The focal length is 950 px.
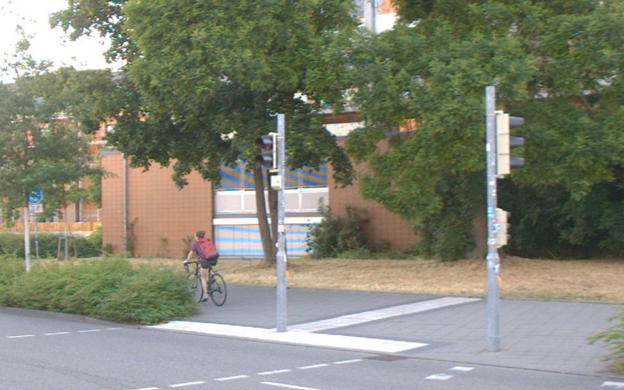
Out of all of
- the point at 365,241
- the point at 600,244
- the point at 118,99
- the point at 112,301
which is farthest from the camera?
the point at 365,241

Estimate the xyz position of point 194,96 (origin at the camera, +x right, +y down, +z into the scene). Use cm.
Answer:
(-268, -214, 2157)

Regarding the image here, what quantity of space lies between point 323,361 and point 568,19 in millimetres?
12709

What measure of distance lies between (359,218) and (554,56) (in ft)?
57.2

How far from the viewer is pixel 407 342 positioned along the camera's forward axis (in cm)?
1408

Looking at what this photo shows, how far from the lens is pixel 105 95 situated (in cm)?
2648

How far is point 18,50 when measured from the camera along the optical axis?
21.4m

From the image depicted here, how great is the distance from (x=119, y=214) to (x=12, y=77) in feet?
77.1

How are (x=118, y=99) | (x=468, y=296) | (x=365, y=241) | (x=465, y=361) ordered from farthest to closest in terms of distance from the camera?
1. (x=365, y=241)
2. (x=118, y=99)
3. (x=468, y=296)
4. (x=465, y=361)

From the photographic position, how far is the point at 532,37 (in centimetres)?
2273

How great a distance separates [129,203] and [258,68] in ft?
80.6

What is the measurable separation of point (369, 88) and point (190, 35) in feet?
13.9

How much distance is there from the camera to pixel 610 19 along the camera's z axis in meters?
21.6

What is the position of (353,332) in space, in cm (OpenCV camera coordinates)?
(67, 212, 1543)

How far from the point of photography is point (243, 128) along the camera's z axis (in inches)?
931

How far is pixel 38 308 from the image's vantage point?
19995mm

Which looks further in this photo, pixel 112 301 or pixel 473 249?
pixel 473 249

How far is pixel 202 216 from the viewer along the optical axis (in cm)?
4268

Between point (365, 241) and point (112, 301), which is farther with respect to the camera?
point (365, 241)

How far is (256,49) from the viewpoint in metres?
21.5

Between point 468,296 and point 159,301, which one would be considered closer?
point 159,301

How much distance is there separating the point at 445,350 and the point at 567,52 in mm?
10822

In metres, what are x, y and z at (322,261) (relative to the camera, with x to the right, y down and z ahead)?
(0.35, 2.08, 30.95)
